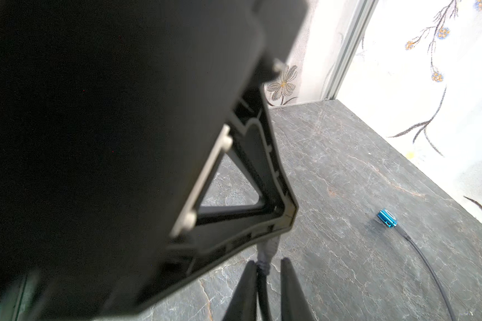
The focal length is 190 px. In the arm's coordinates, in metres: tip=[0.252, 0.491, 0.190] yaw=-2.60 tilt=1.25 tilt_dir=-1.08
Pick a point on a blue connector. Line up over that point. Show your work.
Blue connector: pixel (385, 216)
Where the gripper would land: (242, 319)
Offset right in the image ≈ 0.239 m
Offset up in the image ≈ 0.142 m
Image right, in the arm's axes = (cos(yaw), sin(yaw)) = (cos(-2.60), sin(-2.60)) = (-0.857, -0.516)
Image up, in the arm's axes = (-sin(yaw), cos(yaw)) = (0.516, -0.857)
Move = offset right * image right + offset up * image up = 0.239 * (-0.857, -0.516) + 0.142 * (0.516, -0.857) = (-0.132, -0.245) m
New position = tip + move = (0.252, 0.491) + (-0.132, -0.245) = (0.120, 0.246) m
Length of the move = sqrt((-0.132)^2 + (-0.245)^2) = 0.278 m
Lined up before moving (within 0.02 m)? 0.278 >= 0.02, so no
